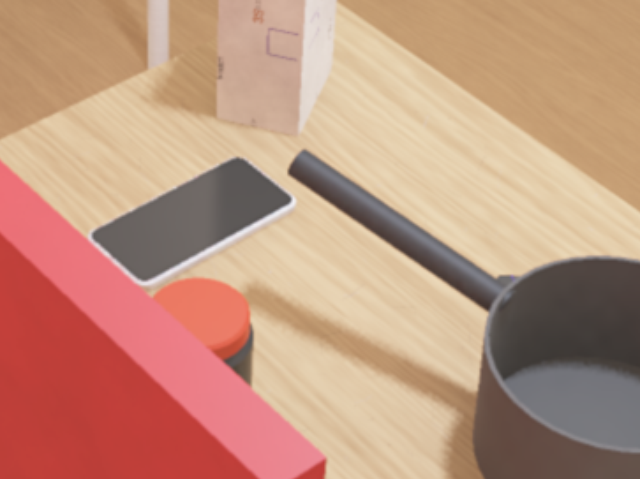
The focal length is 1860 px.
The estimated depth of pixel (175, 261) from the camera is 4 feet.
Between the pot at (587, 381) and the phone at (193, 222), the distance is 1 foot.
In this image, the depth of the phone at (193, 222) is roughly 4 feet.
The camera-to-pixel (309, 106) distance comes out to 5 feet.
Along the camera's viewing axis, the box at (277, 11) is 5 feet out.
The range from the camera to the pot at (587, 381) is 4 feet.
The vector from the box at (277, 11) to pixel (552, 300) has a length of 1 foot.
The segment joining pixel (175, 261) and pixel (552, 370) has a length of 1 foot.
